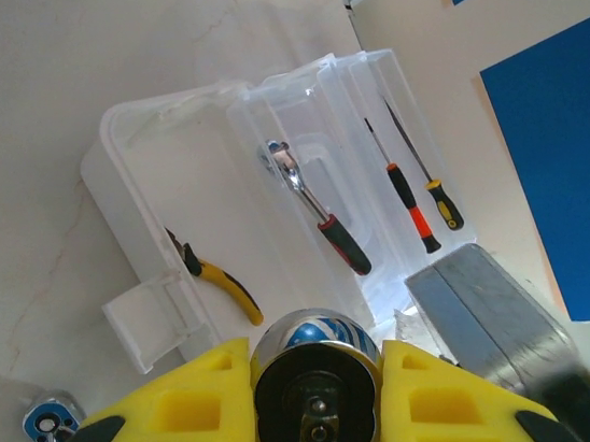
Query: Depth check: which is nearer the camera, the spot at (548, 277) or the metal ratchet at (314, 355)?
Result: The closer one is the metal ratchet at (314, 355).
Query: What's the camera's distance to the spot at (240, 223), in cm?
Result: The spot at (240, 223) sits about 40.2 centimeters away.
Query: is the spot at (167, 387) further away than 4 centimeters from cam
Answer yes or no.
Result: Yes.
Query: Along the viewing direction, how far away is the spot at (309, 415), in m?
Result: Estimated at 0.064 meters.
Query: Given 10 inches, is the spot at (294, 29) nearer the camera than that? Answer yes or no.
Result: No.
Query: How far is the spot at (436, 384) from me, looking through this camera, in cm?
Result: It's about 7.0 centimeters away.
